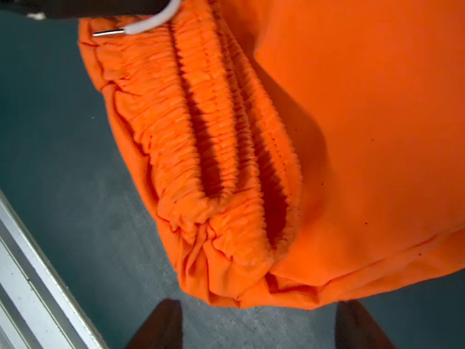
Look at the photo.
Prompt: To slide the cloth at (407,99) toward the centre of the photo, which side of it should you push on, left or right?
Response: right

Prompt: If you stood behind the camera looking the way it points, which hand would be on the side of the cloth at (407,99): left or right?
Response: right

